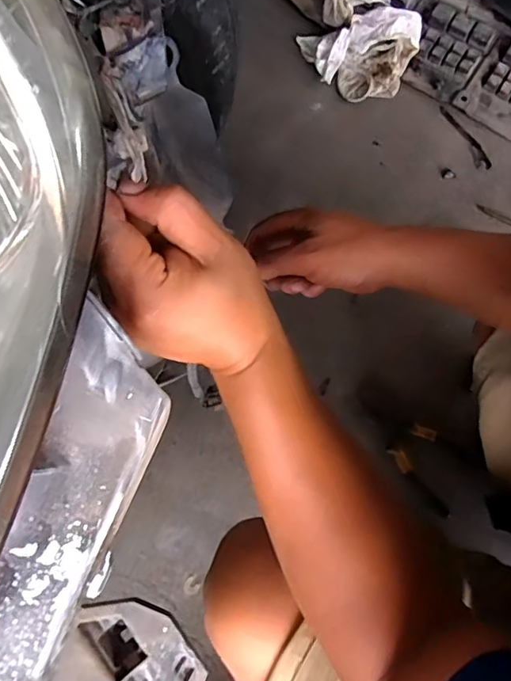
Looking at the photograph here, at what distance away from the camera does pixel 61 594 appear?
19.5 centimetres

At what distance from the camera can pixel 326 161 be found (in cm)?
83.3

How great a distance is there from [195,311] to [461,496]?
59.2 centimetres

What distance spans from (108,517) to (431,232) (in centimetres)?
29.0

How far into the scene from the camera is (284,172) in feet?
2.73

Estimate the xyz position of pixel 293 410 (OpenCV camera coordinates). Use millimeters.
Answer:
(22, 37, 280)

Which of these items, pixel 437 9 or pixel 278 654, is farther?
pixel 437 9

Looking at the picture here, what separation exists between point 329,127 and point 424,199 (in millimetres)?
214

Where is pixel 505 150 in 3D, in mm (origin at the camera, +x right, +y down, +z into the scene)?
(441, -338, 811)

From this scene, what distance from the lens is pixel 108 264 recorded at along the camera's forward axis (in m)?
0.23

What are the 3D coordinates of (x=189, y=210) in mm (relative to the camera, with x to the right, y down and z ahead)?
(-31, -63, 239)

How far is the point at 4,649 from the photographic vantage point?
193 mm

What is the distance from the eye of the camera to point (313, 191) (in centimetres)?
82.5

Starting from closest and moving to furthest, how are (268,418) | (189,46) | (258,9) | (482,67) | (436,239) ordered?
(268,418) → (436,239) → (189,46) → (482,67) → (258,9)

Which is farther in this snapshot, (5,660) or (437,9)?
(437,9)

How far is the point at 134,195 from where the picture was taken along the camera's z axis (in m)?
0.24

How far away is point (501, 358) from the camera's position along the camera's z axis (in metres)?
0.43

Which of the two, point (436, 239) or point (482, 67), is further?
point (482, 67)

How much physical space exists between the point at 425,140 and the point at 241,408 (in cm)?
74.3

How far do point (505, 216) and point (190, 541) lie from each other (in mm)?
692

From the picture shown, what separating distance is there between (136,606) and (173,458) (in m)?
0.26

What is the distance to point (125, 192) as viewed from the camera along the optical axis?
240mm

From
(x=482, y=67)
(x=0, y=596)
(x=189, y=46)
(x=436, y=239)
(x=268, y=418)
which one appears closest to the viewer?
(x=0, y=596)
